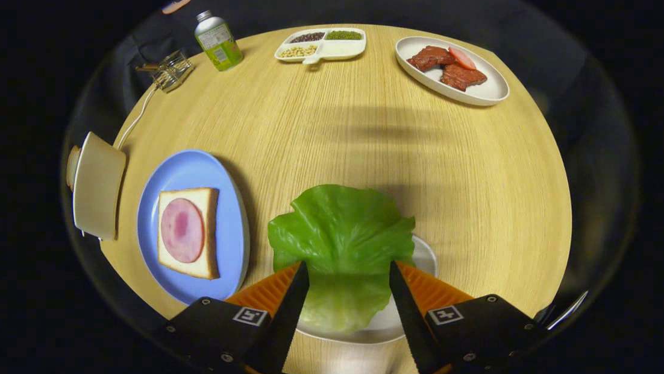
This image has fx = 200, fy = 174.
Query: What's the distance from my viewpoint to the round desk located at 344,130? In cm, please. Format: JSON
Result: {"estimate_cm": 21.2}
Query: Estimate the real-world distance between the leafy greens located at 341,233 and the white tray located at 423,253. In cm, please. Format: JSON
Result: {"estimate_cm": 7.6}
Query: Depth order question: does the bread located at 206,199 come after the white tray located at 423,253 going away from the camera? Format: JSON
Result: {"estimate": true}
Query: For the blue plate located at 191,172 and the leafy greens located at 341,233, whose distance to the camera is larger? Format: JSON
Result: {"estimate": "blue plate"}
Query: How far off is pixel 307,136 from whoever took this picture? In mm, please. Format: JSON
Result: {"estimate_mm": 216}
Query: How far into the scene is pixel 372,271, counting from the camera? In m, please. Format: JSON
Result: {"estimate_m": 0.137}
